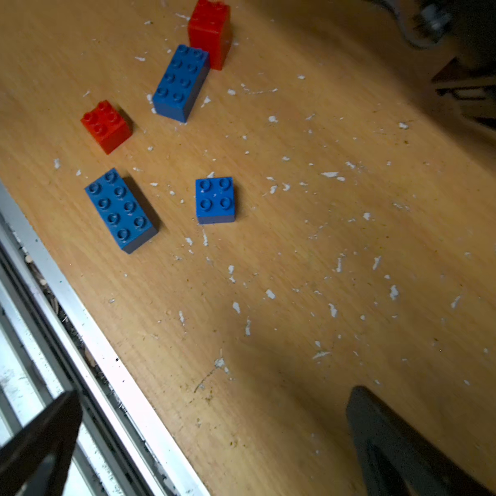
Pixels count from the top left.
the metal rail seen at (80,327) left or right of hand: left
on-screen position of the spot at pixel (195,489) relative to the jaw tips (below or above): below
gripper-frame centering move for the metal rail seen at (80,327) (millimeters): left by 110, down by 76
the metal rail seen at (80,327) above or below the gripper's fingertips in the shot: above
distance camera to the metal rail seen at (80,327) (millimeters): 237
